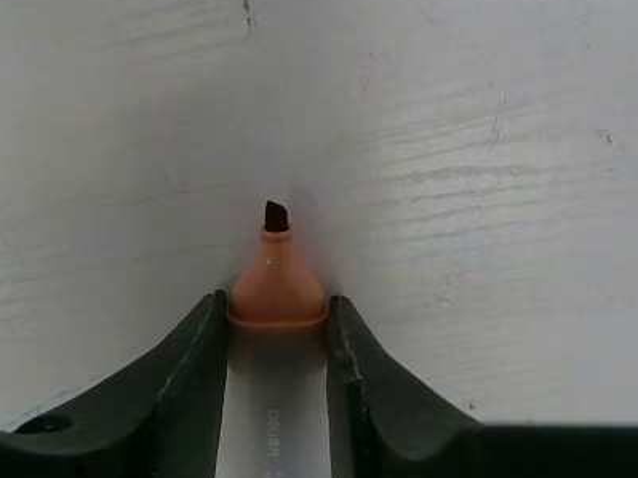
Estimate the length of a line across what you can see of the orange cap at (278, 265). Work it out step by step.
Actual size ≈ 2.9 cm
Edge pixels: (278, 203), (278, 328)
Size in the image = 328 - 203 = 125 px
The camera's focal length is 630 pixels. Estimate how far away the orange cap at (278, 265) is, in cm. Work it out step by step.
Depth = focal length × actual size / size in the image = 630 × 2.9 / 125 = 14.6 cm
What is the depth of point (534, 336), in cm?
15.5
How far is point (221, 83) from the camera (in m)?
0.13
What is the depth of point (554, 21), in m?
0.12
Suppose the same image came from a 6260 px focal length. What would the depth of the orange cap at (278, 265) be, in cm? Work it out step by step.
Depth = focal length × actual size / size in the image = 6260 × 2.9 / 125 = 145.2 cm
